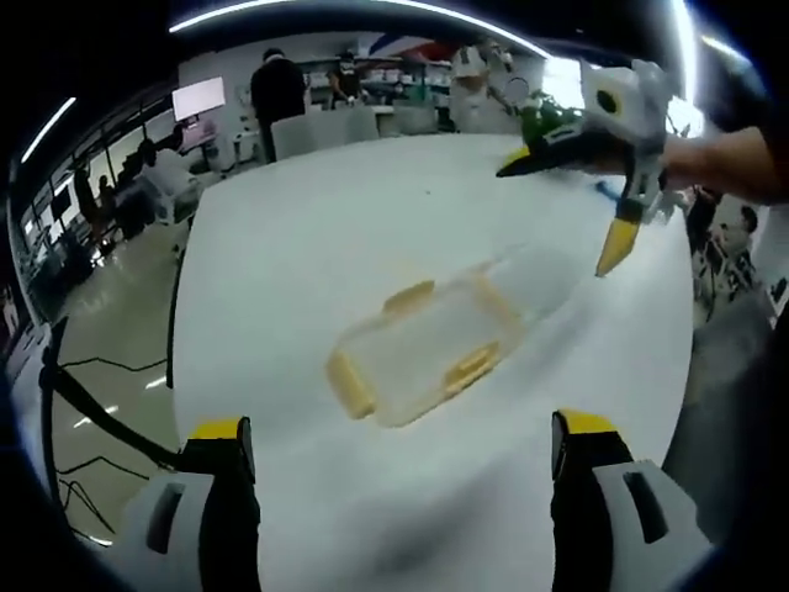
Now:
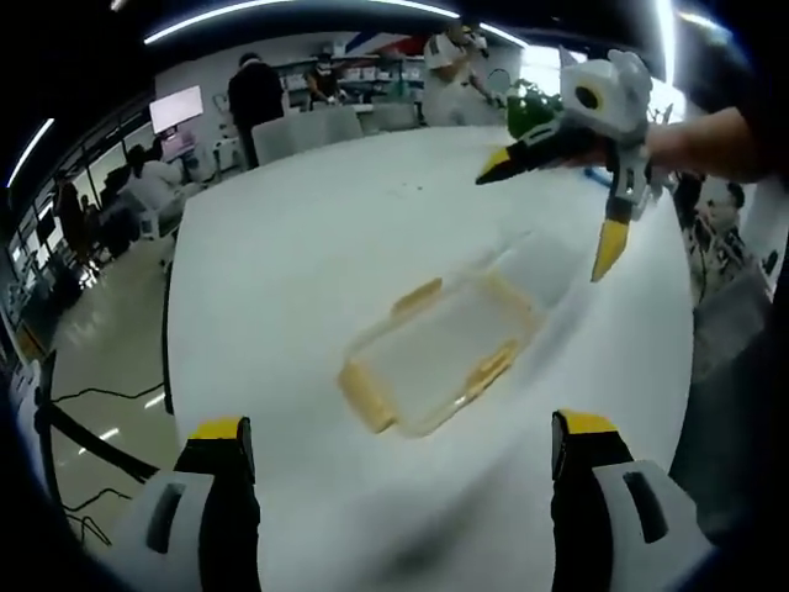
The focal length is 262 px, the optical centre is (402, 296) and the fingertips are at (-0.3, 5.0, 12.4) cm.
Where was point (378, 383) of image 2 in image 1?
[362, 374]
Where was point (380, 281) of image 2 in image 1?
[377, 280]
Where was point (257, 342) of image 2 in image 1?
[257, 328]
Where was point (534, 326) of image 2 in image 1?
[523, 332]
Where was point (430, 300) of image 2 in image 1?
[421, 301]
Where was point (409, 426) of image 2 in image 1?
[388, 416]
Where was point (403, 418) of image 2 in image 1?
[383, 408]
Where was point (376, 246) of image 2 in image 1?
[379, 246]
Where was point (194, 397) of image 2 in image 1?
[194, 373]
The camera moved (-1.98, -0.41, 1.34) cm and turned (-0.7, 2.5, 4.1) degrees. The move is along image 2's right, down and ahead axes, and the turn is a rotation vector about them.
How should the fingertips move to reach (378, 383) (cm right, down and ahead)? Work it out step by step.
Match in image 1: (362, 374)
Lens distortion: small
With the camera's turn undone = (362, 374) rotated by (0.7, -2.5, -4.1) degrees = (356, 374)
Shift in x = 356 - 378 = -22 px
Pixels from centre = 356 - 402 = -46 px
Depth = (focal length * move right - pixels from centre * move ahead) / shift = (262 * (-1.98) - (-46) * 1.34) / (-22) = (-518.76 - (-61.64)) / (-22) = -457.12 / (-22) = 20.8 cm
Right of the camera ~ -2.0 cm
Down from the camera ~ 7.3 cm
Offset = (right, down, depth) - fingertips = (-2.0, 7.3, 20.8) - (-0.3, 5.0, 12.4) = (-1.7, 2.3, 8.4) cm
If I closed now, would that point be between the fingertips? no
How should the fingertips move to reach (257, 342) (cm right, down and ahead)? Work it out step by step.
Match in image 1: (257, 328)
Lens distortion: large, but it has little effect on this depth
With the camera's turn undone = (257, 328) rotated by (0.7, -2.5, -4.1) degrees = (245, 336)
Shift in x = 245 - 257 = -12 px
Pixels from centre = 245 - 402 = -157 px
Depth = (focal length * move right - pixels from centre * move ahead) / shift = (262 * (-1.98) - (-157) * 1.34) / (-12) = (-518.76 - (-210.38)) / (-12) = -308.38 / (-12) = 25.7 cm
Right of the camera ~ -16.2 cm
Down from the camera ~ 5.2 cm
Offset = (right, down, depth) - fingertips = (-16.2, 5.2, 25.7) - (-0.3, 5.0, 12.4) = (-15.9, 0.2, 13.3) cm
If I closed now, would that point be between the fingertips? no
